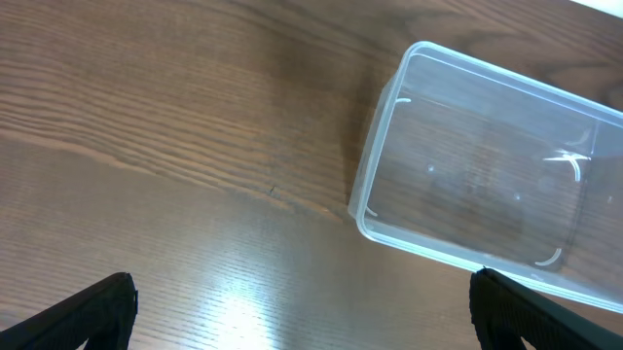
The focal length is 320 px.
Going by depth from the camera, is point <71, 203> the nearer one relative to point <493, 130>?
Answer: yes
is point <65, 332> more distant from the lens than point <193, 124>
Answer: no
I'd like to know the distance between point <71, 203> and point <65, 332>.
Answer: 35 centimetres
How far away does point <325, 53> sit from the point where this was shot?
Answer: 37 centimetres
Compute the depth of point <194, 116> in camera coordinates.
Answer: 36 centimetres
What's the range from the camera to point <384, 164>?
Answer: 38 centimetres
